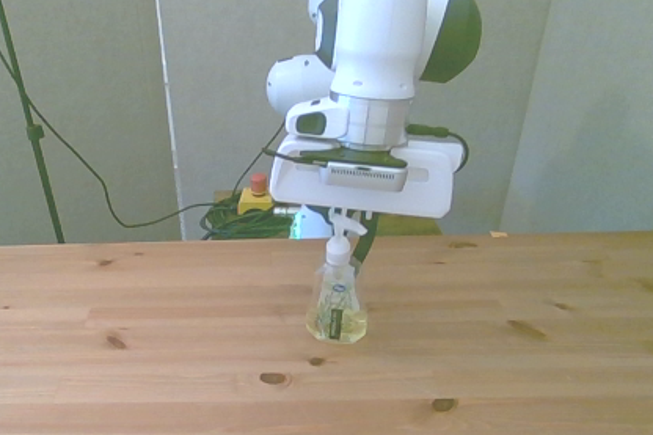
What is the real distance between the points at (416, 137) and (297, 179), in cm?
13.3
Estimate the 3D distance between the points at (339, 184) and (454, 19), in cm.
20.8
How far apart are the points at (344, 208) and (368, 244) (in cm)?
5.1
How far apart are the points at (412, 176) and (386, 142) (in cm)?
5.6
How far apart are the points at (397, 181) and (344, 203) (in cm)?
6.1
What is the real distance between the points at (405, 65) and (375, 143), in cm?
7.8
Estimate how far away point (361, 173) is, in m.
0.669
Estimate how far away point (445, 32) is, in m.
0.657
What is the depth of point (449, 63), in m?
0.674
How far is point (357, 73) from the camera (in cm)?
60.6
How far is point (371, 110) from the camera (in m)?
0.611
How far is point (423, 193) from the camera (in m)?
0.664
